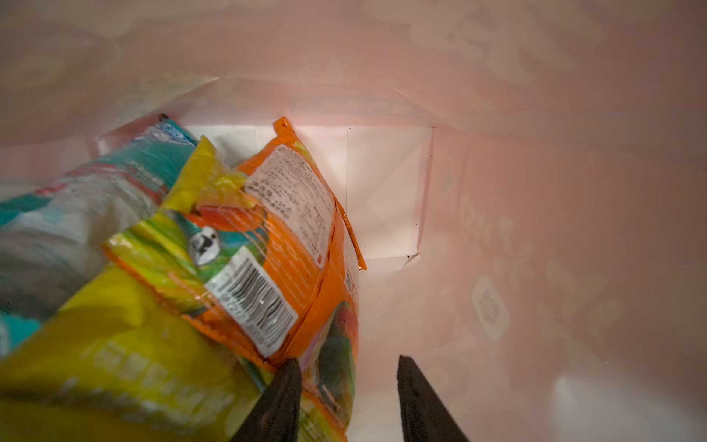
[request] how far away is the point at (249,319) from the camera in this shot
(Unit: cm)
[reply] Approx. 8.8 centimetres.
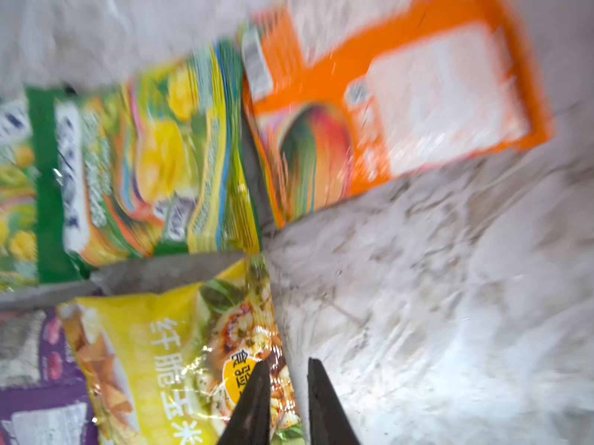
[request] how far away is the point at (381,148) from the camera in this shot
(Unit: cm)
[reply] Approx. 13.9 centimetres.
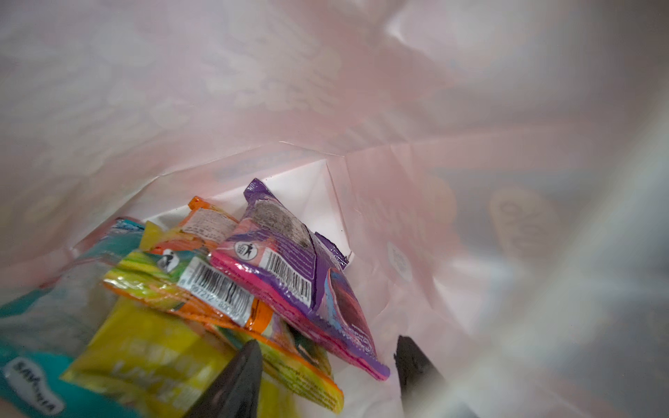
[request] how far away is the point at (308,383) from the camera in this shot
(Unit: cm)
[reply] Approx. 12.7 centimetres.
